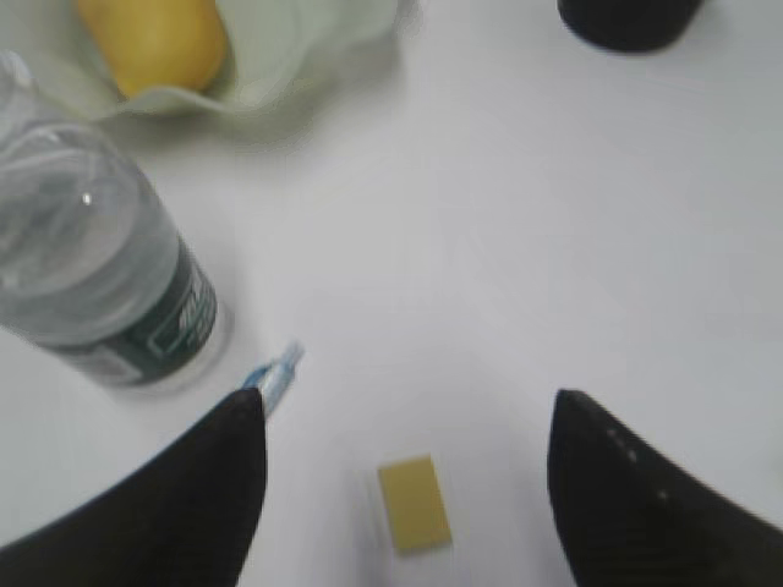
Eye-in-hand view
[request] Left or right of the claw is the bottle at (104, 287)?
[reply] Left, I think.
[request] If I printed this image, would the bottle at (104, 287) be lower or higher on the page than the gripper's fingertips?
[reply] In the image, the bottle at (104, 287) appears higher than the gripper's fingertips.
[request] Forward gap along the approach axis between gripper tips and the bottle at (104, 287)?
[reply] Approx. 5.4 cm.
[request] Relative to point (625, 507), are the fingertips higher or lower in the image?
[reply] The fingertips are higher in the image.
